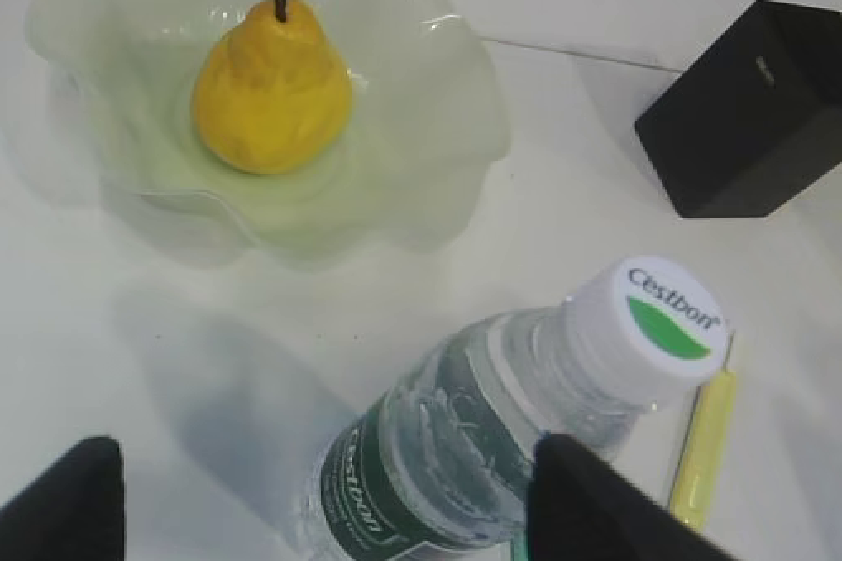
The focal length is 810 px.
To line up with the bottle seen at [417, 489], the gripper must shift right.
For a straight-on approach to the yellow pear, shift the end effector two centimetres left and two centimetres up.
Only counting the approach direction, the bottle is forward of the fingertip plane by ten centimetres.
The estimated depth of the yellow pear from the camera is thirty-five centimetres.
